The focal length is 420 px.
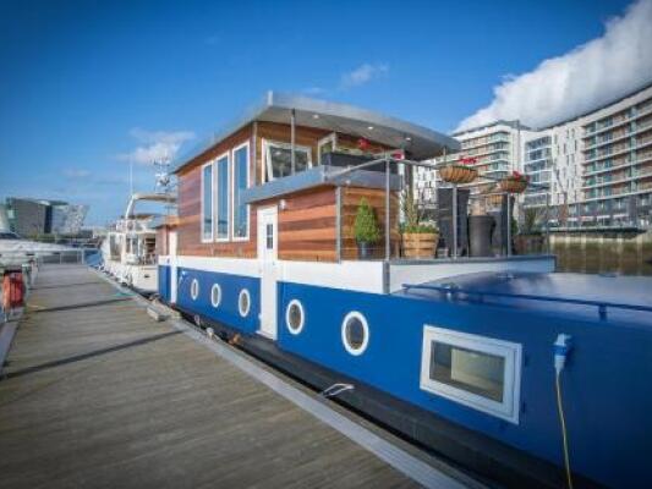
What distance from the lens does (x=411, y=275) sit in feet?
16.8

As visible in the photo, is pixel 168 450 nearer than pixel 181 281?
Yes

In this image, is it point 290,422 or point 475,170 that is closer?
point 290,422

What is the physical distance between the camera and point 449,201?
668 centimetres

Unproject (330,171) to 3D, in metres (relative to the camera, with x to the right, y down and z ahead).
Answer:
(0.08, -1.02, 5.79)

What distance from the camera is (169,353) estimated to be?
748 centimetres

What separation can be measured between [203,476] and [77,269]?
1320 inches

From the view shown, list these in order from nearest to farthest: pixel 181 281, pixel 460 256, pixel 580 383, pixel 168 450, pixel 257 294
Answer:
pixel 580 383
pixel 168 450
pixel 460 256
pixel 257 294
pixel 181 281

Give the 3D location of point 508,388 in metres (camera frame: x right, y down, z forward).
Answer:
(1.60, 1.26, 3.54)

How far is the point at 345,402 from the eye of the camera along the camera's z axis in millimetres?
5542

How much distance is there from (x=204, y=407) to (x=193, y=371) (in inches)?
59.6

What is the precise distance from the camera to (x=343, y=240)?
19.2 feet

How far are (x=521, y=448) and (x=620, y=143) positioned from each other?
89060mm

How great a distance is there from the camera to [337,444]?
395 centimetres

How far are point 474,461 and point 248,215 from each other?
609 cm

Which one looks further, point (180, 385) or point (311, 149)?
point (311, 149)

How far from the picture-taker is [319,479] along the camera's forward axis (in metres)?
3.41

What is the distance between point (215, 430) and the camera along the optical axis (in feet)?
14.4

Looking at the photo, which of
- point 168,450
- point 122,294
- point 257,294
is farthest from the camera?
point 122,294

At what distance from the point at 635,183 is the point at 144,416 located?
3394 inches

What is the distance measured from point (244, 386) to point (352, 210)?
2857mm

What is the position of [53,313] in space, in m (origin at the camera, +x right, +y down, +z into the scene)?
(-7.64, 1.94, 12.17)

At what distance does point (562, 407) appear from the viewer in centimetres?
312
